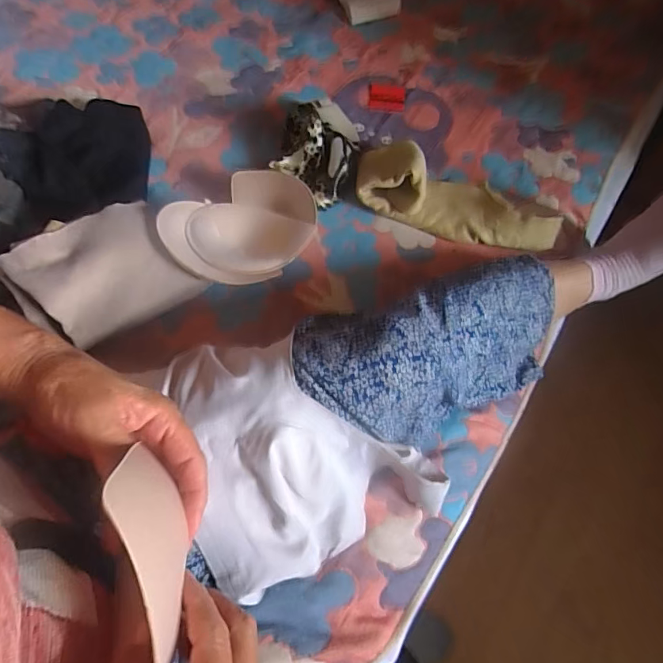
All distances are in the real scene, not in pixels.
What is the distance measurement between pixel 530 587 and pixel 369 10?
1220 mm

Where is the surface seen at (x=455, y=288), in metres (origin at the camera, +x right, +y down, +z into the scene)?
(0.134, -0.047, 0.485)

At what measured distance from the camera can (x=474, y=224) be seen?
0.628 metres

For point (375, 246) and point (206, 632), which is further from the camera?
point (375, 246)

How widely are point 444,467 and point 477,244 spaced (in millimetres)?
318

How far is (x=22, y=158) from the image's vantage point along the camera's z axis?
574mm

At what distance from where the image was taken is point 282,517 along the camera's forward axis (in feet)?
1.207

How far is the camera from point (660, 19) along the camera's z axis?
931 mm

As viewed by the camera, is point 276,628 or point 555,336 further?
point 555,336

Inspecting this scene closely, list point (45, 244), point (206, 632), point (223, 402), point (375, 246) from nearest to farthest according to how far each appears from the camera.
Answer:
point (206, 632) → point (223, 402) → point (45, 244) → point (375, 246)

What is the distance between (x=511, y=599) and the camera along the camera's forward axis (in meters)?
0.920

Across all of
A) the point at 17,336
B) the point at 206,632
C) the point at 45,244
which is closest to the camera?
the point at 206,632

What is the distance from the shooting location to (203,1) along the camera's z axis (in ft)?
2.929

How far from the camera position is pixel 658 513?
0.973 meters

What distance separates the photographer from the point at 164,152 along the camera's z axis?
0.699 metres

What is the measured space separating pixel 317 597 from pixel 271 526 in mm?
94

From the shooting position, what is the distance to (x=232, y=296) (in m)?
0.577

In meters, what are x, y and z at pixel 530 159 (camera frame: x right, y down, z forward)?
(0.321, -0.277, 0.725)

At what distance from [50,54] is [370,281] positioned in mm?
717

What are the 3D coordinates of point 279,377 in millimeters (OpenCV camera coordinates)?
(-45, 40, 394)

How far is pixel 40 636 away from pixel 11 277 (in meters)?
0.350

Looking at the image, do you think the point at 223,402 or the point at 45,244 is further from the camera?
the point at 45,244

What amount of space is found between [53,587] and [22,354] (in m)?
0.145
